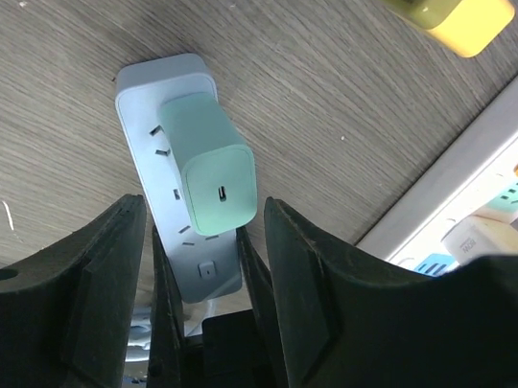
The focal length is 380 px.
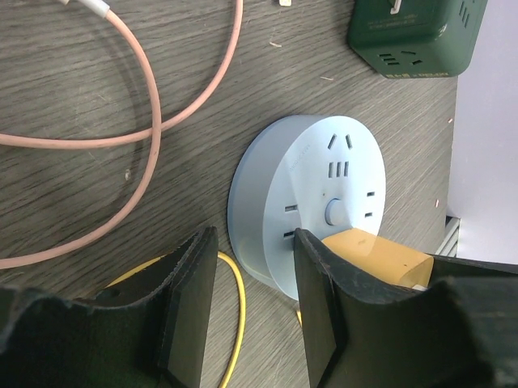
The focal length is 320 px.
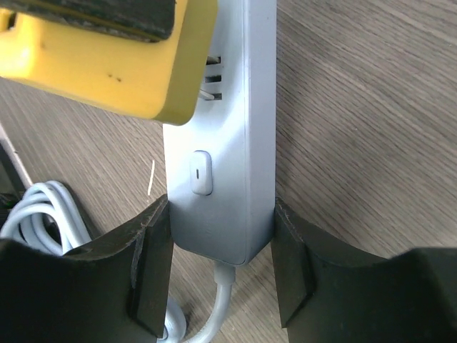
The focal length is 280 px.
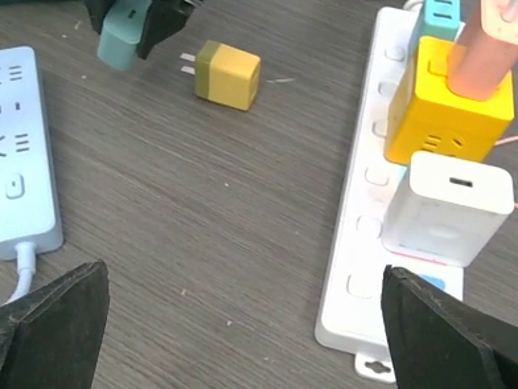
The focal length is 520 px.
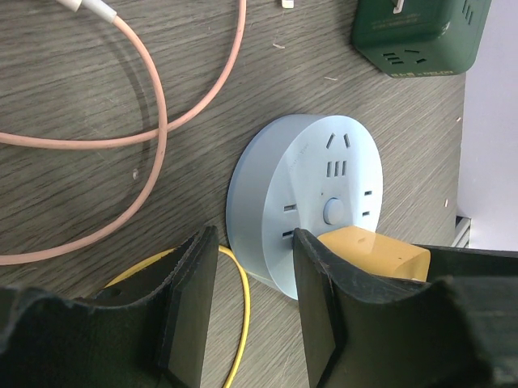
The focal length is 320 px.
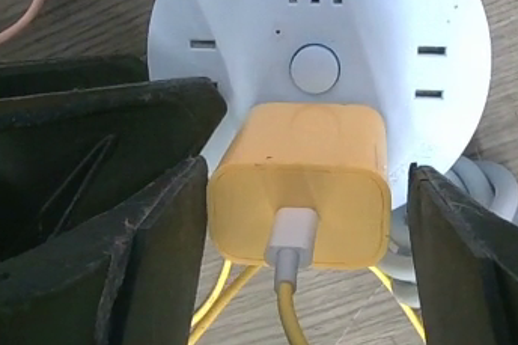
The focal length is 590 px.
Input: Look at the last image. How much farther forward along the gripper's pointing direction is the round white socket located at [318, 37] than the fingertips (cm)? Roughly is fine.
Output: 4 centimeters.
